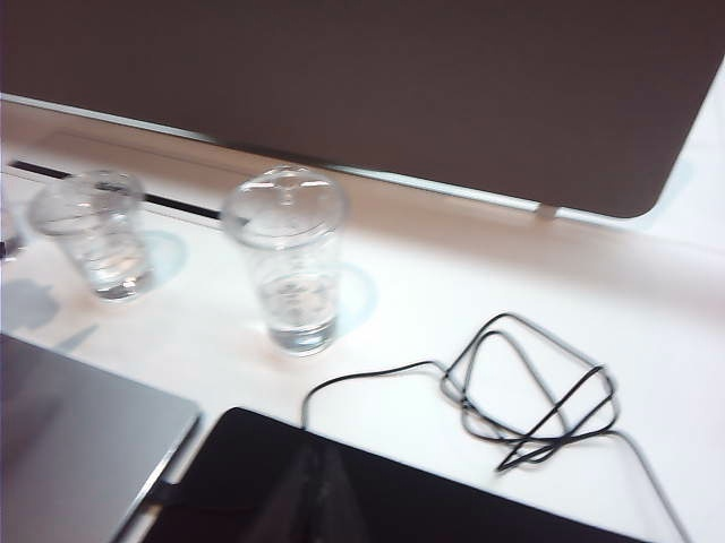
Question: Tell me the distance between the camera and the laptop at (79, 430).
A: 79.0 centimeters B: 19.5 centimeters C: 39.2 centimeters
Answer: C

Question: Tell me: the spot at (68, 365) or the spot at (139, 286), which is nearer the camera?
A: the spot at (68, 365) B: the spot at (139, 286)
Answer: A

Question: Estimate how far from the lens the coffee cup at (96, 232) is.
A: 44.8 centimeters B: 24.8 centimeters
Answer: A

